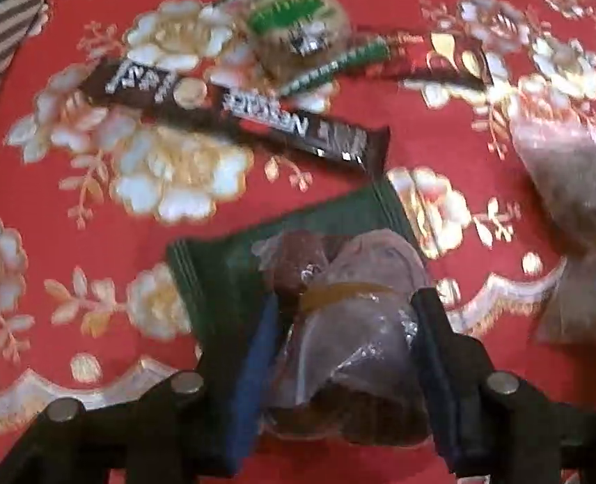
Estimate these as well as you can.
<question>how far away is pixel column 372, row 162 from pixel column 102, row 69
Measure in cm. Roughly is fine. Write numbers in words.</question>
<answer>fourteen centimetres</answer>
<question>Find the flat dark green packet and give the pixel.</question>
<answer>column 237, row 260</answer>
